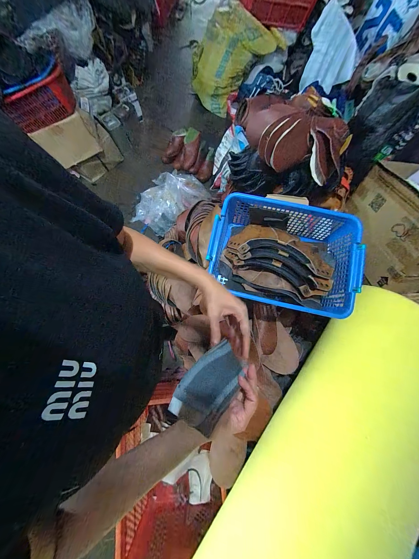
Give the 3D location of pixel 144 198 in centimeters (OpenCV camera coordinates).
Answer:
(-42.4, -52.8, 130.2)

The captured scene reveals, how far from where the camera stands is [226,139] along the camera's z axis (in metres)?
1.312

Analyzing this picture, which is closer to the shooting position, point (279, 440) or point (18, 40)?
point (279, 440)

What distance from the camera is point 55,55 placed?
1228 millimetres

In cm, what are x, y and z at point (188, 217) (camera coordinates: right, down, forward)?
(-11.5, -33.3, 107.0)

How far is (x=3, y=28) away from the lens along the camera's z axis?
112.3 cm

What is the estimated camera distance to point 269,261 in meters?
0.618

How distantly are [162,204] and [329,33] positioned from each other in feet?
3.902

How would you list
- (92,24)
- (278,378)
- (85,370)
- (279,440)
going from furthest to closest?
1. (92,24)
2. (279,440)
3. (278,378)
4. (85,370)

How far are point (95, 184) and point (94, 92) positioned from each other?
24.90 inches

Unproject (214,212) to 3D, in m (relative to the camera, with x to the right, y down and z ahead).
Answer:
(0.024, -0.330, 0.980)

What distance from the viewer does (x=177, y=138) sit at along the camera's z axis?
1486 millimetres

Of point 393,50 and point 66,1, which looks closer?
point 393,50

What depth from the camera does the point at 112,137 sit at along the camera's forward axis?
4.902 ft

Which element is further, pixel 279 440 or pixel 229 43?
pixel 229 43

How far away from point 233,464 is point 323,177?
100.5 cm

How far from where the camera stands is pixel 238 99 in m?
1.154

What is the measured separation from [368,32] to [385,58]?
0.502 metres

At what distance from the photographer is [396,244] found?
78.4 cm

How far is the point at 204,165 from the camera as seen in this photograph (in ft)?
4.822

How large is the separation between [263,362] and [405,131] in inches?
39.79

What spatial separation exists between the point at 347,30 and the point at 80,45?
60.13 inches

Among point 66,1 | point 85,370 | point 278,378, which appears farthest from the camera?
point 66,1
